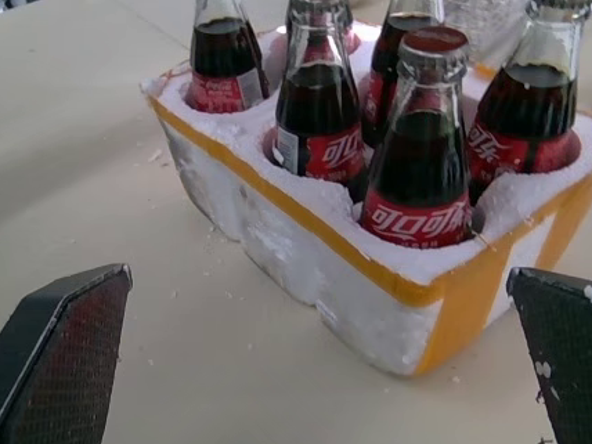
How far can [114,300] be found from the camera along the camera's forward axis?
91mm

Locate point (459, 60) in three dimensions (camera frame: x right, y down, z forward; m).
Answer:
(0.066, -0.065, 0.233)

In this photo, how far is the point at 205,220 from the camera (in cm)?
42.8

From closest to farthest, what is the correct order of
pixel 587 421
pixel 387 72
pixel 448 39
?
pixel 587 421 < pixel 448 39 < pixel 387 72

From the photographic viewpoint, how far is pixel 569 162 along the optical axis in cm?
29.5

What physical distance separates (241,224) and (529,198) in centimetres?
17.5

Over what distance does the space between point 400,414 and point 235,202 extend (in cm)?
16.1

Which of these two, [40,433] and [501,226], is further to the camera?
[501,226]

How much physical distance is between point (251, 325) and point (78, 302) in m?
0.28

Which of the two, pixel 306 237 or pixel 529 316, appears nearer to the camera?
pixel 529 316

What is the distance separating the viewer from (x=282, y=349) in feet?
1.11

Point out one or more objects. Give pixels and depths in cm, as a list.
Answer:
- cola bottles (353, 132): 30.4 cm

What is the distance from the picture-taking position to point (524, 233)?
0.902ft

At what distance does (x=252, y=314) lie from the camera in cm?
35.9

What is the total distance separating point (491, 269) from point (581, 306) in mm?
202

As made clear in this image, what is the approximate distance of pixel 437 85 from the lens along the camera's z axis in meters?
0.23

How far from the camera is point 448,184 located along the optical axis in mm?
252

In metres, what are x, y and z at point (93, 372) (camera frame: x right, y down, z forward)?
(-0.030, 0.023, 0.078)
